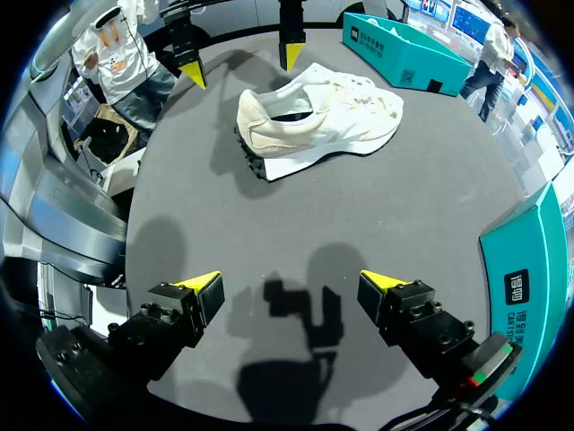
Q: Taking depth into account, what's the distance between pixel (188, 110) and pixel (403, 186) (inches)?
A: 18.7 inches
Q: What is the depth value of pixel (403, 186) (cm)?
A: 25.2 centimeters
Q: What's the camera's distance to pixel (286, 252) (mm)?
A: 228 millimeters
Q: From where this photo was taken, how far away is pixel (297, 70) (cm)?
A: 40.3 centimeters
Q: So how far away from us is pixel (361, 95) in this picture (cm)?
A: 20.5 centimeters
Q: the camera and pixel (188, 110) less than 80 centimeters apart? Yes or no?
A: yes
